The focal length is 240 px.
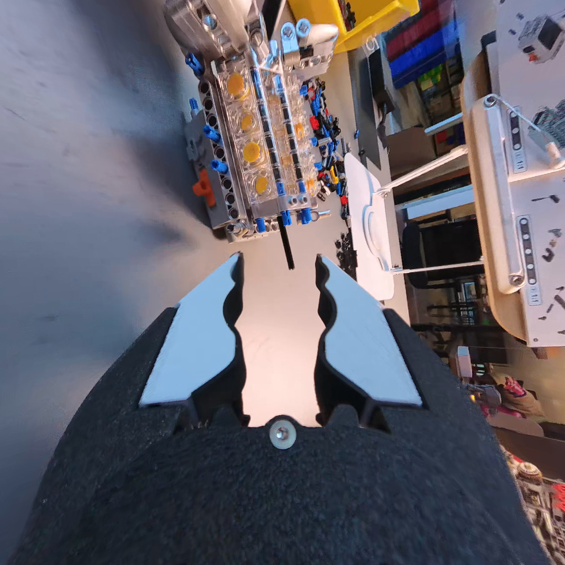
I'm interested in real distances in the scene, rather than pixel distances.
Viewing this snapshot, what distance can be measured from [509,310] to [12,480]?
39.8 cm

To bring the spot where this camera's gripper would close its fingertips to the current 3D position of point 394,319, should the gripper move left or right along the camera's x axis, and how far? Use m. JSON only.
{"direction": "right", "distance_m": 0.042}

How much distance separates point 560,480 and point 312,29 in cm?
59.0

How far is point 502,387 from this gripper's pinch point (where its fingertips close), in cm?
245.4

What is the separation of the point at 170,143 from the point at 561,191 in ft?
1.200

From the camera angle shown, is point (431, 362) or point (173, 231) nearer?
point (431, 362)

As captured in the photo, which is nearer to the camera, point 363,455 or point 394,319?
point 363,455

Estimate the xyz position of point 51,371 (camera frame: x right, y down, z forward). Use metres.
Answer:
(-0.096, 0.037, 0.098)

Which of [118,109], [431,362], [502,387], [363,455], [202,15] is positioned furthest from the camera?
[502,387]

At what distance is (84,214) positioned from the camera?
0.113 meters

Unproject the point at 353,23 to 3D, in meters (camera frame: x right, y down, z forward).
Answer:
(0.126, -0.461, 0.423)

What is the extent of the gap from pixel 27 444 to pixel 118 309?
58 mm

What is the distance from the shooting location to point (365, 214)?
0.371m

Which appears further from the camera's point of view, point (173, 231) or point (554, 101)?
point (554, 101)

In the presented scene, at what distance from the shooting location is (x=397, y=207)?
3.402m

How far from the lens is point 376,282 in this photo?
0.384 m

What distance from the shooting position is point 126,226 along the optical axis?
0.126 m

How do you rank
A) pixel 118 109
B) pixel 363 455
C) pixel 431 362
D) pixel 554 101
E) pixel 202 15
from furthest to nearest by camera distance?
pixel 554 101 > pixel 118 109 > pixel 202 15 > pixel 431 362 > pixel 363 455

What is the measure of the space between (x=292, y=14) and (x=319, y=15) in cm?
4.6

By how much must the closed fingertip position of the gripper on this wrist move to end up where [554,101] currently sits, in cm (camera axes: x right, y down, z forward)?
(26.1, -15.9, 7.5)

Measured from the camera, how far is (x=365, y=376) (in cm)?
6.8

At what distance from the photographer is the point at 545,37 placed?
22.1 cm

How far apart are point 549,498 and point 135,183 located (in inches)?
24.06

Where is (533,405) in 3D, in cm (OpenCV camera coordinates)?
(187.6, 92.0, 177.0)

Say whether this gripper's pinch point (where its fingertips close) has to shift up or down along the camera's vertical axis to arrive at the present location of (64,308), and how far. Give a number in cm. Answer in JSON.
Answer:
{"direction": "down", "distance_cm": 2.6}

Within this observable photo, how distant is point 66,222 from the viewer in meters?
0.107

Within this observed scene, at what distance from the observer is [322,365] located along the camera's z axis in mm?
72
